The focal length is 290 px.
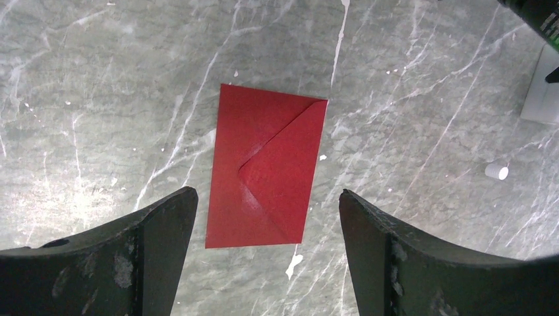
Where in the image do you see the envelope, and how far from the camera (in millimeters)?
[267, 145], 287 millimeters

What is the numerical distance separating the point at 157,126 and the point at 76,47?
0.08 metres

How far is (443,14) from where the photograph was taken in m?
0.33

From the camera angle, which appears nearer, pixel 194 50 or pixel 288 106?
pixel 194 50

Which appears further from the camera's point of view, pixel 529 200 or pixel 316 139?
pixel 529 200

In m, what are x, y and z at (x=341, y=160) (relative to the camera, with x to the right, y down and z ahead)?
(0.072, 0.001, 0.327)

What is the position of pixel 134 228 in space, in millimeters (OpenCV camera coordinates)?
(-45, 21, 89)

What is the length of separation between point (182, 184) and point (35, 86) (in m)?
0.14

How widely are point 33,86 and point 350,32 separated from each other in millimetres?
282

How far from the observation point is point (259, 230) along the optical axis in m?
0.31

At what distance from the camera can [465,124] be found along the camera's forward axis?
0.38 meters

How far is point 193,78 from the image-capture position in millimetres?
251

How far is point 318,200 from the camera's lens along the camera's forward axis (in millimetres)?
328

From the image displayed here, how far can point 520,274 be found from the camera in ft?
0.14

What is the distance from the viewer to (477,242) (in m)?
0.46

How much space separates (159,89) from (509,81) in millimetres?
455

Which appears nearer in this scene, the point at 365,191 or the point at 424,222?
the point at 365,191

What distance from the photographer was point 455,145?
1.268ft
